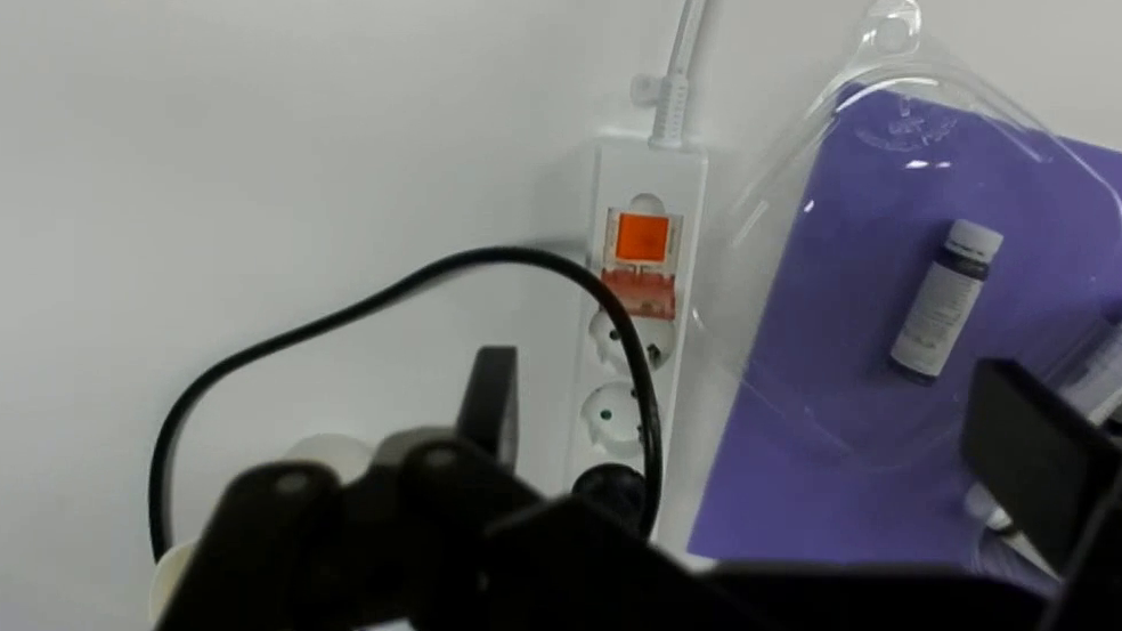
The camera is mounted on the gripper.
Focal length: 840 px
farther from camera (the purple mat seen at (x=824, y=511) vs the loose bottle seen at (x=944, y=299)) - The purple mat.
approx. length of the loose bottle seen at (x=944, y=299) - 76 millimetres.
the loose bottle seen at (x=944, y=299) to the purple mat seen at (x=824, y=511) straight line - 137 millimetres.
